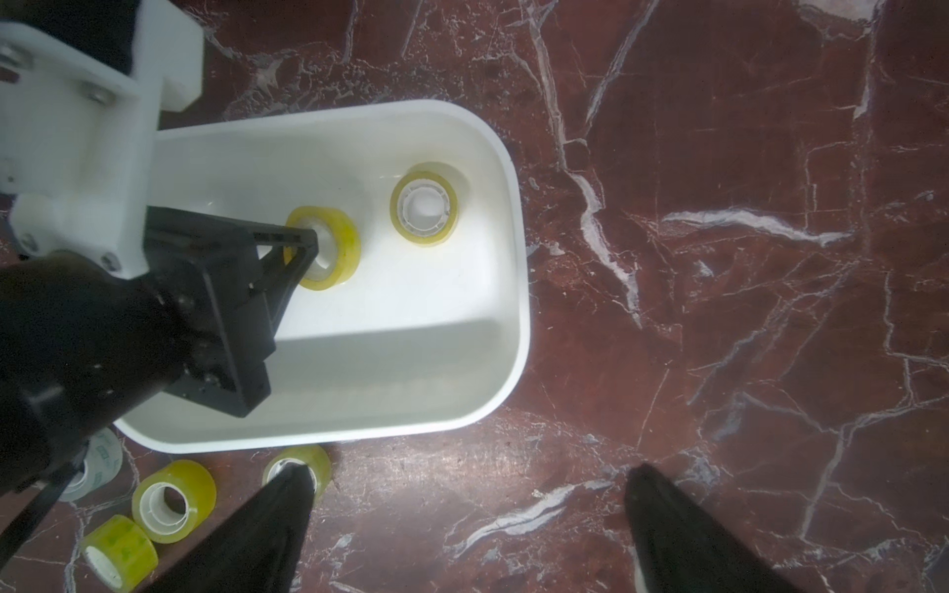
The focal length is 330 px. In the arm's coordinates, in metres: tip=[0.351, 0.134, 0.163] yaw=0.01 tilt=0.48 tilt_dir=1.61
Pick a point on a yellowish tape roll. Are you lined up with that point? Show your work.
Yellowish tape roll: pixel (334, 266)
Spot straight below the gripper: (471, 376)
Gap right in the picture ~ -0.088 m
Gap up in the picture ~ 0.066 m
Picture right, in the arm's axes = (cos(yaw), sin(yaw)) = (cos(0.01), sin(0.01)) = (1.000, 0.010)
Picture up, in the arm's axes = (-sin(yaw), cos(yaw)) = (-0.010, 1.000)
Move = gap right * picture right + gap up * picture up = -0.088 * (1.000, 0.010) + 0.066 * (-0.010, 1.000) = (-0.089, 0.065) m
Goal = tip + move = (0.351, 0.134) + (-0.089, 0.065) = (0.262, 0.199) m
Length of the move = sqrt((-0.089)**2 + 0.065**2) = 0.110 m
Lined up (within 0.02 m)? 0.110 >= 0.02, so no
